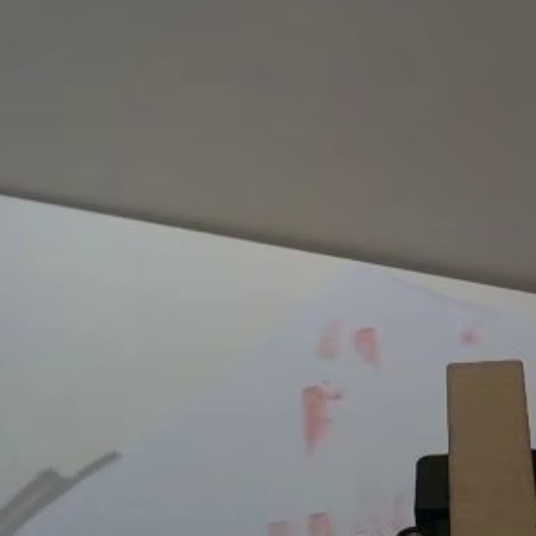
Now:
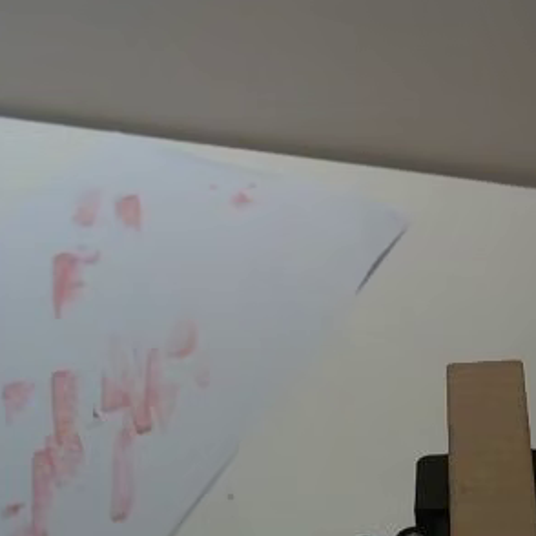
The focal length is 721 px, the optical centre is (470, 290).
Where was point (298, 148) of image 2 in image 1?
[518, 282]
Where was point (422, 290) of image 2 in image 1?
out of view
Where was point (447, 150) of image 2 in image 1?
out of view
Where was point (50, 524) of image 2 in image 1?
out of view
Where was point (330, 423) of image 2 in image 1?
out of view
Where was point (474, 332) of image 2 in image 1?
out of view
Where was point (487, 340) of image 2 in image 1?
out of view
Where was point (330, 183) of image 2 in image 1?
out of view
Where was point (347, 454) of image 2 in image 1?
out of view
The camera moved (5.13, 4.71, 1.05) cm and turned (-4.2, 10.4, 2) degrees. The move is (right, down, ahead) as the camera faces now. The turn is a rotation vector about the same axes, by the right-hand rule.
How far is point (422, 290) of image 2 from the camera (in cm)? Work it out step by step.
Same point in image 1: out of view, so can't triangulate
Estimated depth ~ 34.5 cm
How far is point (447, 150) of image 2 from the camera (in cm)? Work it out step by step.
Same point in image 1: out of view, so can't triangulate
Estimated depth ~ 40.1 cm
